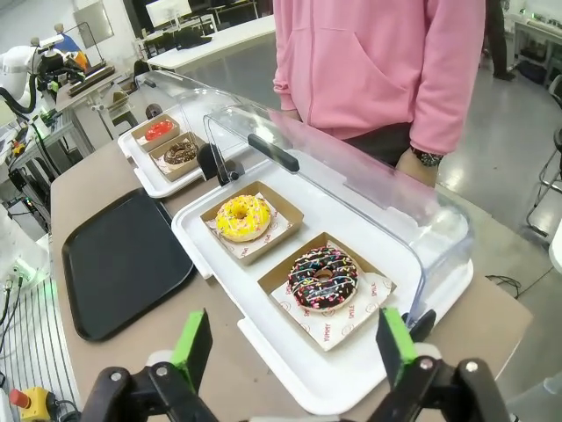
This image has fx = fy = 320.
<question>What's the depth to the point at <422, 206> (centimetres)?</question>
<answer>Approximately 28 cm</answer>
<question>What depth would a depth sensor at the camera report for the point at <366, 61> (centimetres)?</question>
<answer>Approximately 49 cm</answer>
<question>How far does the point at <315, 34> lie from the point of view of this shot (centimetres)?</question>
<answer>Approximately 53 cm</answer>
